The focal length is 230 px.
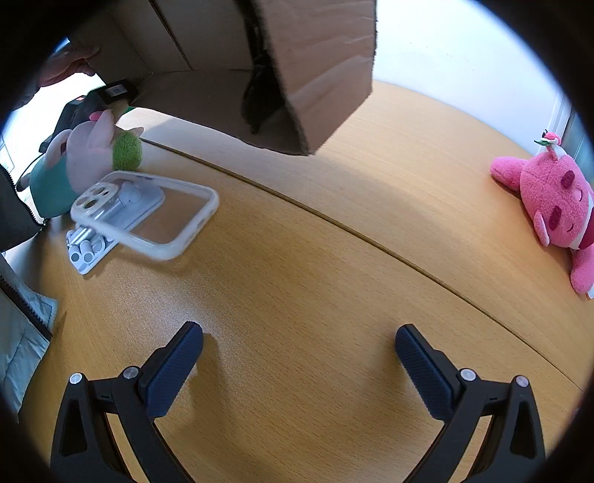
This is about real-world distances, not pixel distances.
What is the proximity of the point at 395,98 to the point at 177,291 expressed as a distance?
1.844ft

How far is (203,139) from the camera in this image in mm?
229

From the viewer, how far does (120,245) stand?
5.30 inches

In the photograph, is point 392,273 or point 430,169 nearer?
point 392,273

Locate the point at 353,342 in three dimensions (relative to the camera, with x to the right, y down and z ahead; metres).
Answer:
(0.026, 0.040, 0.097)

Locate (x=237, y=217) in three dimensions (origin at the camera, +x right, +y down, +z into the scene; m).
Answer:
(-0.039, -0.025, 0.146)

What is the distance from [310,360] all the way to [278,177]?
136mm

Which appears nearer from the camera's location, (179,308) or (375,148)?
(179,308)

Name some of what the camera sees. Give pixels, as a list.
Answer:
- grey jacket [19,316]
- clear phone case [149,212]
- cardboard box [297,74]
- pig plush [85,160]
- pink plush [550,201]

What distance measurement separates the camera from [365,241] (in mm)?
134

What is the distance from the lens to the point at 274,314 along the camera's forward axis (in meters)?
0.11

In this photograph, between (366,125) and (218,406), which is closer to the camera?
(218,406)

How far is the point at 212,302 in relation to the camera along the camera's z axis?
4.33 inches

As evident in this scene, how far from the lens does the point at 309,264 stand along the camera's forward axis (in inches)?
4.89

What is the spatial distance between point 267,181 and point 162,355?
141 millimetres

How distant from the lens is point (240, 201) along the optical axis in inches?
6.14

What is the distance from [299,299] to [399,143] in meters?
0.23

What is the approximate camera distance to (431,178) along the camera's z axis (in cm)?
18.4
